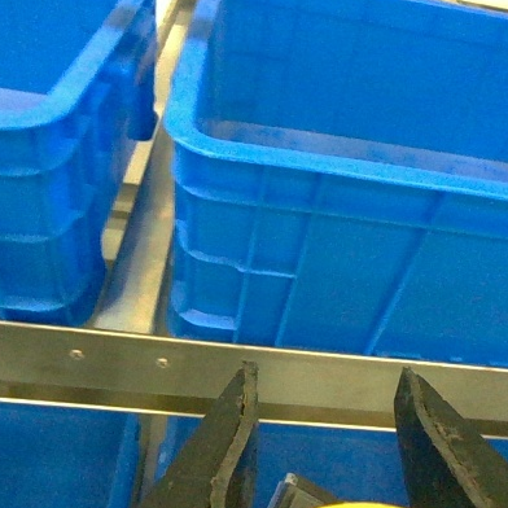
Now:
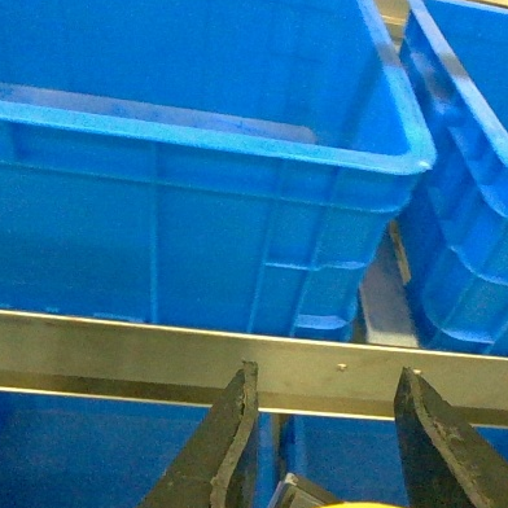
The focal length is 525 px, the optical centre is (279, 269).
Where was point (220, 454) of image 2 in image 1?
on the gripper
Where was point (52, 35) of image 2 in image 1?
[318, 82]
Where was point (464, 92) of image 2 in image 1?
out of view
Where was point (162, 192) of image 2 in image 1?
out of view
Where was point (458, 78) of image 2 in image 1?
out of view
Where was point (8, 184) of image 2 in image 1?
[501, 255]
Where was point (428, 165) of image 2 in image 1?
out of view
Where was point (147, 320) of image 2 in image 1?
out of view
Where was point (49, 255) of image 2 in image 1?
[482, 312]
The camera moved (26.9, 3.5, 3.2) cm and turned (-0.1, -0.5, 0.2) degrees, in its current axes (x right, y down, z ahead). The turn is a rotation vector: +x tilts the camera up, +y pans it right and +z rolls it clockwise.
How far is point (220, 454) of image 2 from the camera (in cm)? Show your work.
Match in image 1: it moves with the camera, so can't triangulate
Estimated depth ≈ 7.5 cm
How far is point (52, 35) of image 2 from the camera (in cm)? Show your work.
Match in image 1: (318, 82)
Lens distortion: small
With the camera's turn undone = (318, 82) rotated by (0.1, 0.5, -0.2) degrees = (322, 81)
Parallax in x = 322 - 52 = 270 px
Pixels from centre = 322 - 279 = 43 px
Depth = (focal length · move right - pixels from centre · move ahead) / parallax = (525 · 26.9 - 43 · 3.2) / 270 = (14122.5 - 137.6) / 270 = 13984.9 / 270 = 51.8 cm
